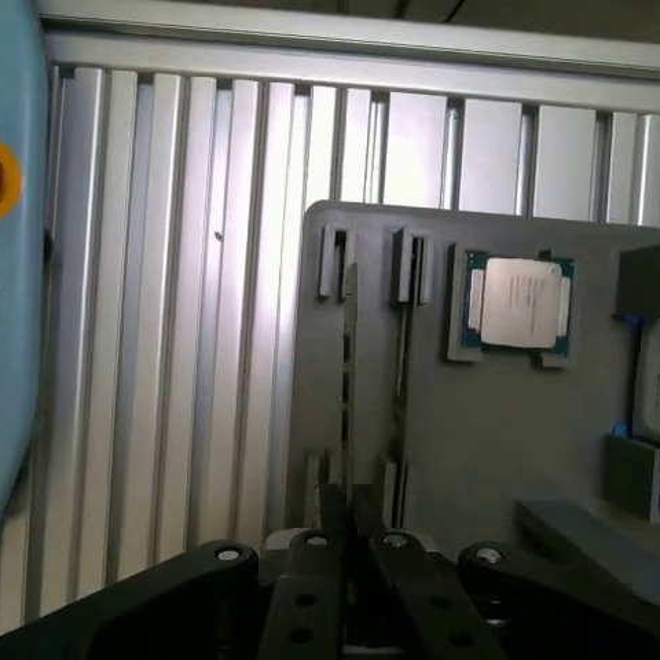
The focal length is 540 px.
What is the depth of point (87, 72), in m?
0.275
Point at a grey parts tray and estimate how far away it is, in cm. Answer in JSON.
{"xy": [499, 429], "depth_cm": 27.1}
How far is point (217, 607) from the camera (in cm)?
9.5
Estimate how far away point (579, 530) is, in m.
0.233
